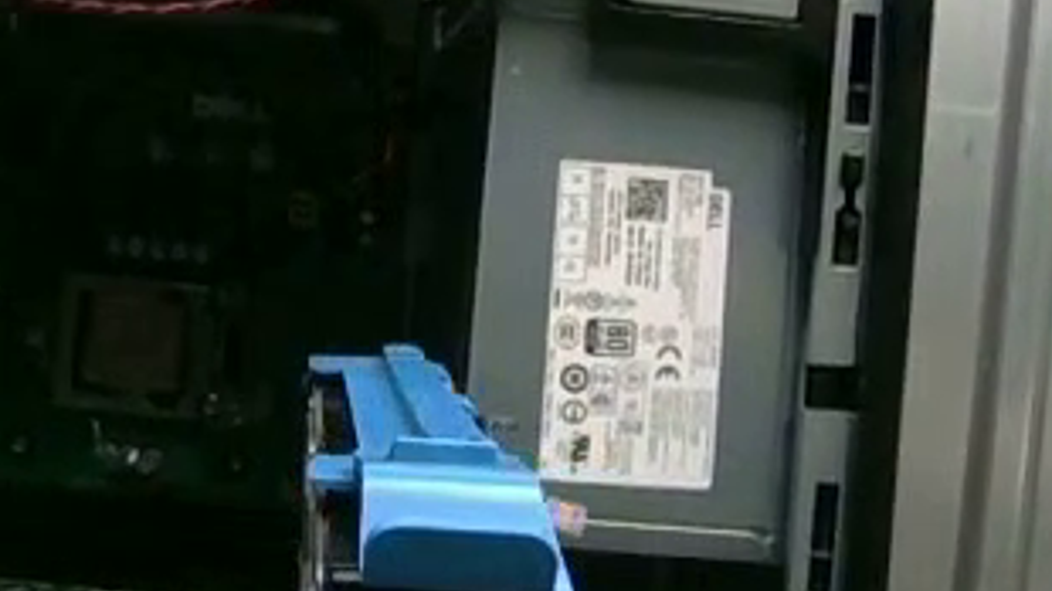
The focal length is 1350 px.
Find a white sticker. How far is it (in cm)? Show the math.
Pixel: (639, 229)
Edge pixels: (624, 484), (646, 169)
Size in the image = √((646 − 624)² + (484 − 169)²) = 316 px
Real size ≈ 7.6 cm
Distance = focal length × real size / size in the image = 1350 × 7.6 / 316 = 32.5 cm
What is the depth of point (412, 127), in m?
0.46
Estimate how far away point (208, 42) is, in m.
0.46
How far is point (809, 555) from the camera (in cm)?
31.6
